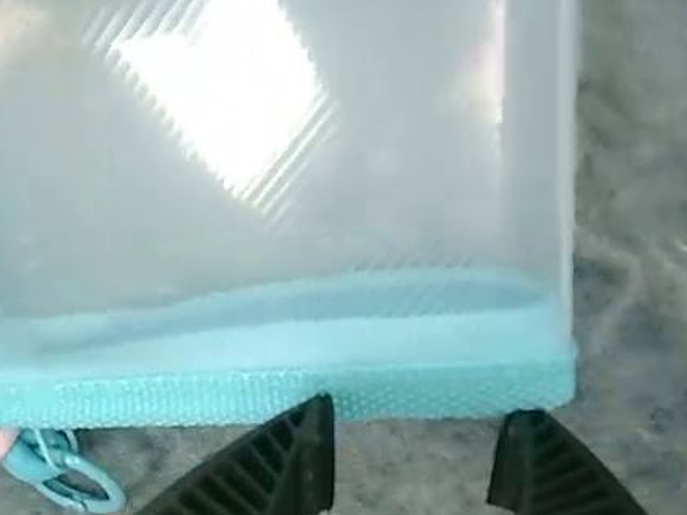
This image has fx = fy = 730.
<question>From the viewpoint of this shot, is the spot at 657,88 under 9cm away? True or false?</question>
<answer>false</answer>
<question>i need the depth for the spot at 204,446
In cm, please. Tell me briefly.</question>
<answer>15.6cm.</answer>
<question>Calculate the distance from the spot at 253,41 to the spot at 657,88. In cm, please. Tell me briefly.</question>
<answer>roughly 7.2cm</answer>
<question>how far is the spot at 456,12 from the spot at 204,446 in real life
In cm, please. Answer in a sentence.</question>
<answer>I'd say 10.0cm.</answer>
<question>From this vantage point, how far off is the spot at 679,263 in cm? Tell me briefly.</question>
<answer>Roughly 14.1cm.</answer>
